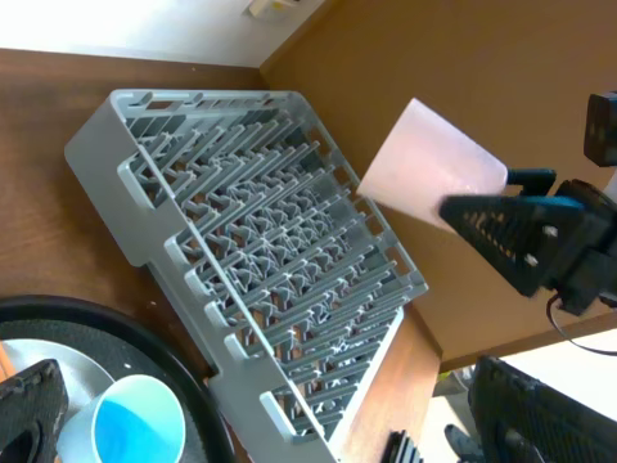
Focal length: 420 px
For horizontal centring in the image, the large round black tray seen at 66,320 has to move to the right.
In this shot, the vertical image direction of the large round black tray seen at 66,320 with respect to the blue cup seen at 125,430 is up.
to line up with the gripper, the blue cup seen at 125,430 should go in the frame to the right.
